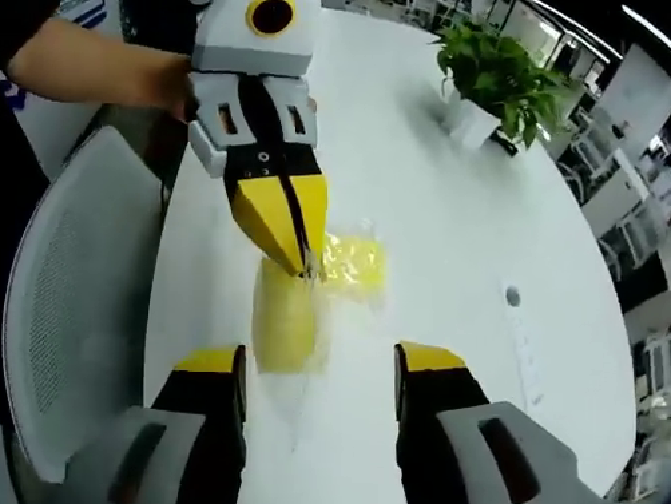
What's the as-the-crow-flies distance from the spot at pixel 413,321 to the potted green plant at 497,74 (centimetres)? Roughly is fine. Answer in a sentence.
The direct distance between the spot at pixel 413,321 and the potted green plant at 497,74 works out to 53 centimetres.
How far off is the white oval table at 451,241 from the flatter block at 348,261 (centimetres)? Roughly is fine. Answer in a sentence.
The actual distance between the flatter block at 348,261 and the white oval table at 451,241 is close to 23 centimetres.
From the viewpoint of this shot, is the flatter block at 348,261 under 18 centimetres away? Return a boolean.
False
Find the depth of the white oval table at 451,241. Measure in centimetres. Roughly is fine. Answer in a sentence.
The range from the camera to the white oval table at 451,241 is 48 centimetres.
Depth estimate for the potted green plant at 497,74, please. Measure in centimetres. Roughly is fine. Answer in a sentence.
The depth of the potted green plant at 497,74 is 44 centimetres.
